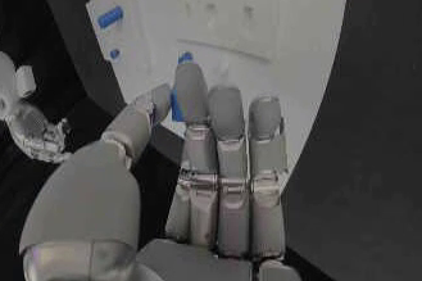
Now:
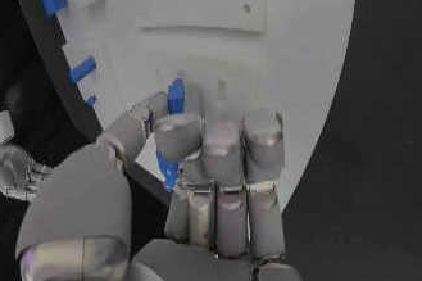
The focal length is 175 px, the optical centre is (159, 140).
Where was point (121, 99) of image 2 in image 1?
[146, 46]
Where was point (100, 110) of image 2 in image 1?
[123, 64]
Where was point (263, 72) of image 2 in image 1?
[283, 0]
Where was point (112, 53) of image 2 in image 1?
out of view
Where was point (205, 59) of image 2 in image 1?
out of view
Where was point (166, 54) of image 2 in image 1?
out of view
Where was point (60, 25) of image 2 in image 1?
out of view
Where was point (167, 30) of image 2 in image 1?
out of view
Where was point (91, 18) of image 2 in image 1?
out of view
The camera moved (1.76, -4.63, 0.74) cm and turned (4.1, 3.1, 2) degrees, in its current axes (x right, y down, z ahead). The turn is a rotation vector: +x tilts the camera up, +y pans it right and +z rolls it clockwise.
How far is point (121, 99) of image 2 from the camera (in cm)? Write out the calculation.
Same point in image 1: (146, 46)
Lens distortion: too large to triangulate
Depth by eye ~ 24.4 cm
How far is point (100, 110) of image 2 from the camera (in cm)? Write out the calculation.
Same point in image 1: (123, 64)
Lens distortion: too large to triangulate
Depth by eye ~ 31.4 cm
